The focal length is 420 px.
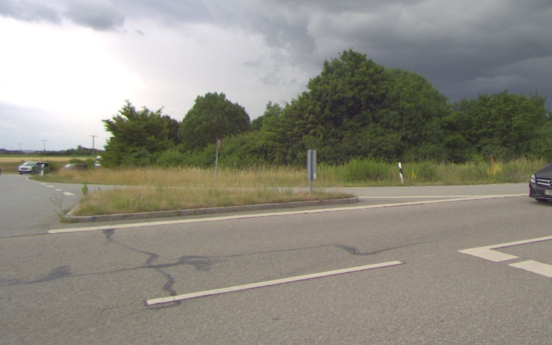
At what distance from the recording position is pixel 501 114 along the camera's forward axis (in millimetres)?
30057

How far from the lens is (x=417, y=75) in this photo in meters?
36.9

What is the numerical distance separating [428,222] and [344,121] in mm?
24033

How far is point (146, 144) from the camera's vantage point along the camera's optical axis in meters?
39.0

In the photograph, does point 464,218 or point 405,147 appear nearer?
point 464,218

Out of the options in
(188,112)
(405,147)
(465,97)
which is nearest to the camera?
(405,147)

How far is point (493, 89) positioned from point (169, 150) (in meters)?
27.0

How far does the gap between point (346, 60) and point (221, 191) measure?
25.3m

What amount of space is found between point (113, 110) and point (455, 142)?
2996 cm

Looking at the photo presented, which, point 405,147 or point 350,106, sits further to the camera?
point 350,106

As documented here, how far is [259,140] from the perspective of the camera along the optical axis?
107 ft

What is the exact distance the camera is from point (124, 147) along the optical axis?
3982cm

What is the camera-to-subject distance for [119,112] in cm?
4015

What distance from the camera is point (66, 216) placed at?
8.13 meters

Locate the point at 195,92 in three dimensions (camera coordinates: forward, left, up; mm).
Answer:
(44381, 8400, 8018)

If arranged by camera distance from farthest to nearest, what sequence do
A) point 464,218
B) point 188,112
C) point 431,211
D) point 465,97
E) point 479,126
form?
point 188,112 > point 465,97 > point 479,126 > point 431,211 > point 464,218

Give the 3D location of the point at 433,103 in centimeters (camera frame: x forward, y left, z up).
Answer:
(3105, -1200, 501)

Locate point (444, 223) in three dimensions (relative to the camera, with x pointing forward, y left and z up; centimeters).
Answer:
(764, -312, -92)

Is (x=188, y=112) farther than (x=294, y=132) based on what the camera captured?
Yes

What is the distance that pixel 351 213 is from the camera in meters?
8.84

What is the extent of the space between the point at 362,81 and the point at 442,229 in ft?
86.0

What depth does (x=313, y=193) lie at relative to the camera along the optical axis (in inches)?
414

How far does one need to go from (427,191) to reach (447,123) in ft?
76.2
